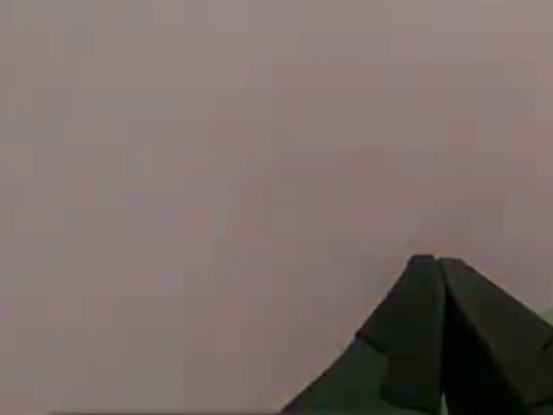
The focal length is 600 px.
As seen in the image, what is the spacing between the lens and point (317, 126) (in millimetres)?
118

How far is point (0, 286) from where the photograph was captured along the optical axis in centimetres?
12.5

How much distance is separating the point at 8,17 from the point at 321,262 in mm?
86

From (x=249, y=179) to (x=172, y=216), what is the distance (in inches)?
0.64

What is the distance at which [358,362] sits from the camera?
0.222 feet

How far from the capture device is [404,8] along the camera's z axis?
0.390 feet

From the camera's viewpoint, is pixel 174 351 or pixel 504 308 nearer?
pixel 504 308

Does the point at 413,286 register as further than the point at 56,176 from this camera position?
No

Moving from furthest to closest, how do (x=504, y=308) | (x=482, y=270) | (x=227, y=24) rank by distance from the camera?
(x=227, y=24) > (x=482, y=270) > (x=504, y=308)

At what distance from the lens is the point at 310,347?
10.9 centimetres

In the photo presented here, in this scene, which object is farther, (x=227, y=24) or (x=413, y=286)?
(x=227, y=24)

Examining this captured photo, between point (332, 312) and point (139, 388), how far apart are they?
37 mm

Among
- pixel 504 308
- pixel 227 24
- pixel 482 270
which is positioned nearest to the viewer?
pixel 504 308

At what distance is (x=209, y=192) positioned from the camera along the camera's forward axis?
12.0 cm

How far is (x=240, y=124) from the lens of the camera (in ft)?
0.398

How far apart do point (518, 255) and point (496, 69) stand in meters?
0.037

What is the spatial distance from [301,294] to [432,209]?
29 mm

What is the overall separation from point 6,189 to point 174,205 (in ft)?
0.112

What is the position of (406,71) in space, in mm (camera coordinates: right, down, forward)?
(26, -27, 116)

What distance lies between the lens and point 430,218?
109 mm

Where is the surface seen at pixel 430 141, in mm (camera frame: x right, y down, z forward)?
(30, -13, 112)

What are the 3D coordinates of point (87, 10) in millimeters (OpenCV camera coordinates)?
(-39, -42, 134)

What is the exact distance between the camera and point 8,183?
12.9 centimetres
